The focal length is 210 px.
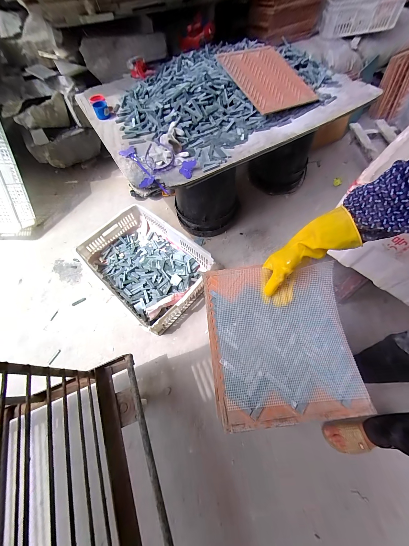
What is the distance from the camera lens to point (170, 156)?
2.243 feet

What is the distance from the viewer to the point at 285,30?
48.20 inches

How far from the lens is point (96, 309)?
0.923 meters

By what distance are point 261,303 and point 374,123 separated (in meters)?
1.797

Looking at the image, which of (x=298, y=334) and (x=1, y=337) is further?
(x=1, y=337)

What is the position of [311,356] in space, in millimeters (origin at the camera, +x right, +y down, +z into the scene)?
(237, 185, 455)

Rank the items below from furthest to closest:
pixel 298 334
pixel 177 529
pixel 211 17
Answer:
pixel 211 17 → pixel 177 529 → pixel 298 334

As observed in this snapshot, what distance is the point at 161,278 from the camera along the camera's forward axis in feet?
3.059

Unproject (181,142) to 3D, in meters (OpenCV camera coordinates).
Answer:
(-0.083, -0.475, 0.752)

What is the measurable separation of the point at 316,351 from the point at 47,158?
4.868ft

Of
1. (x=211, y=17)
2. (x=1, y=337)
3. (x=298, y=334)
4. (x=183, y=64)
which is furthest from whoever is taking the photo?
(x=211, y=17)

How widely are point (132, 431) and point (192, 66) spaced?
1586 mm

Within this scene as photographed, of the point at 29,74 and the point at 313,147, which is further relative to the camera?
the point at 313,147

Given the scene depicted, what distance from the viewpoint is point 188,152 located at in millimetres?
719

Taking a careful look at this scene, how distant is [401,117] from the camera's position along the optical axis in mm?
1318

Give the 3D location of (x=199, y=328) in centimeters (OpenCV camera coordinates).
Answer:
(-2.4, 24.8, 92.5)

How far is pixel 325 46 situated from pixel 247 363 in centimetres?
186.0

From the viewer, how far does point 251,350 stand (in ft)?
1.529

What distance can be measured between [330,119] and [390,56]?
1178 millimetres

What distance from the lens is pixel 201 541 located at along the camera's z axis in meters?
0.605

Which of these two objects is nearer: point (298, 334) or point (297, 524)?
point (298, 334)

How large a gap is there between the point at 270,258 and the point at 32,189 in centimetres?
134.3

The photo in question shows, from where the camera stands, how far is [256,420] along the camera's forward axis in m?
0.412
